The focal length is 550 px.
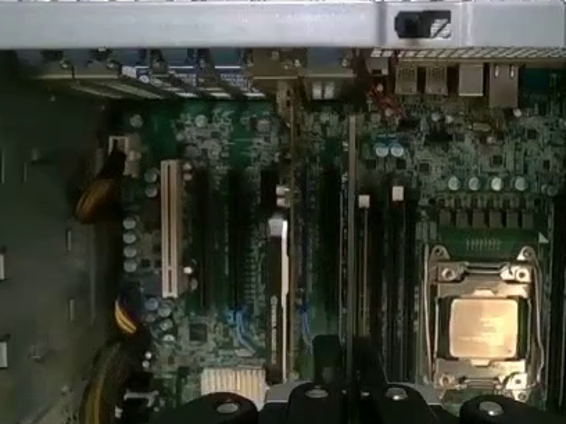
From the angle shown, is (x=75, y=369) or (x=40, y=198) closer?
(x=40, y=198)

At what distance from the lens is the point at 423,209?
1.127 ft

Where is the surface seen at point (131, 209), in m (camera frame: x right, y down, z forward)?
(-0.097, -0.002, 0.355)

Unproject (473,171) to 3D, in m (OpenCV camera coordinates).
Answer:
(0.120, -0.026, 0.338)

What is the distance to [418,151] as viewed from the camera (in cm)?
33.9

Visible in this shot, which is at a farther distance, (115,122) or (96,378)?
(115,122)

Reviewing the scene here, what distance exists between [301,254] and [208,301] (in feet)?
0.23

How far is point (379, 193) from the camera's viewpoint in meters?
0.34

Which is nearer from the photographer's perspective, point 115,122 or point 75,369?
point 75,369

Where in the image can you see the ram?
[353, 234]

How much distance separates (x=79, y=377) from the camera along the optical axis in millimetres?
318

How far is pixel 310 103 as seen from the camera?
341 millimetres

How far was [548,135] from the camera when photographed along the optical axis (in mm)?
333

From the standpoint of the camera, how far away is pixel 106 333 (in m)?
0.35

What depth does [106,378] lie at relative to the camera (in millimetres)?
282

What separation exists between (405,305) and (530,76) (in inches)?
6.35

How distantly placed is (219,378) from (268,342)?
86 millimetres

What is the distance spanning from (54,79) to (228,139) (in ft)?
0.41
